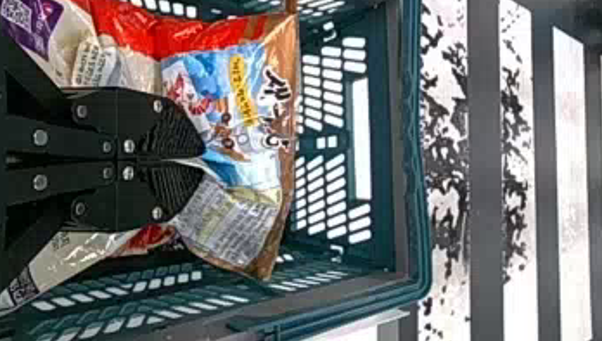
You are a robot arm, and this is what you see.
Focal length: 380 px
Tell me the distance from the viewpoint to point (590, 158).
[A] 25.7 ft [B] 5.5 ft [C] 9.1 ft [D] 15.3 ft
C
Guess how far point (502, 149) is from the lens.
[A] 3.4 ft [B] 6.6 ft
B
In terms of distance to the camera, which is greater: point (533, 291) or point (435, 109)?
[A] point (533, 291) [B] point (435, 109)
A
Give me the depth of point (441, 4).
[A] 5.7 ft [B] 8.8 ft
A
